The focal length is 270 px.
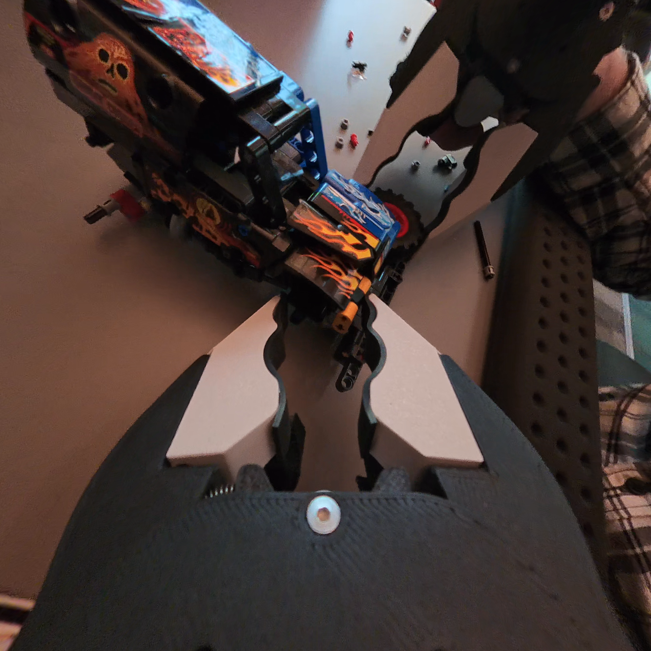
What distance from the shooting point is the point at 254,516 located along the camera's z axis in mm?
49

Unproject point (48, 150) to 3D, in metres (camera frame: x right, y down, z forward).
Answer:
(-0.157, -0.100, 0.155)

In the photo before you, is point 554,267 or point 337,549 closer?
point 337,549

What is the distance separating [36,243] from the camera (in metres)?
0.14

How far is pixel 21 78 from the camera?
16.3cm

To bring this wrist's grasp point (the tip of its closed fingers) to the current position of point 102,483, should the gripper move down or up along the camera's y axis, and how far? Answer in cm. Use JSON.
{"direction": "down", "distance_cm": 4.9}

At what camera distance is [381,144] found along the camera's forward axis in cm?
17.8

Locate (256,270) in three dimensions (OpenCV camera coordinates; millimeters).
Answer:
(-33, -27, 131)

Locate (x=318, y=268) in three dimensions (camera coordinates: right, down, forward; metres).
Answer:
(-0.003, -0.024, 0.114)

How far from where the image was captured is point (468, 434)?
0.07 meters

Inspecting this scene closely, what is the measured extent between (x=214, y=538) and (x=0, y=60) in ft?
0.94

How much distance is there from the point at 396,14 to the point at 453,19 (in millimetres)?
308

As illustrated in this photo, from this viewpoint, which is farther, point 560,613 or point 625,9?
point 625,9

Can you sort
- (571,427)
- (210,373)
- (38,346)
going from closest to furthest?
(210,373) → (38,346) → (571,427)

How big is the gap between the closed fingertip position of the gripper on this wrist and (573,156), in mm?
278

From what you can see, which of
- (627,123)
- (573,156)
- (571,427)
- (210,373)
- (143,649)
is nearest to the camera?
(143,649)

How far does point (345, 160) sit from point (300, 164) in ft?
0.42

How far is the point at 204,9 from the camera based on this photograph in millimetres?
94

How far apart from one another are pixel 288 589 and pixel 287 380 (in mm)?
119

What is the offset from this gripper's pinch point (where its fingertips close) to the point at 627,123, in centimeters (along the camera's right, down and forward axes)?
(24.1, -14.6, 6.6)

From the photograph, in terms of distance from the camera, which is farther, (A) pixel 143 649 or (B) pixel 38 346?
(B) pixel 38 346

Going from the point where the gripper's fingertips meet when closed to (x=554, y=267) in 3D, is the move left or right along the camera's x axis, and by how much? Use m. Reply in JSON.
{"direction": "right", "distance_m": 0.206}

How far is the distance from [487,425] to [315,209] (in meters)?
0.10

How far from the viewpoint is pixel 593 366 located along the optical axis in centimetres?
22.3

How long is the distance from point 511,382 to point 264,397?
0.19 m

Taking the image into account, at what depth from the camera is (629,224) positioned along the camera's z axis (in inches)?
10.66

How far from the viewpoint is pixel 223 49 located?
9.0 cm
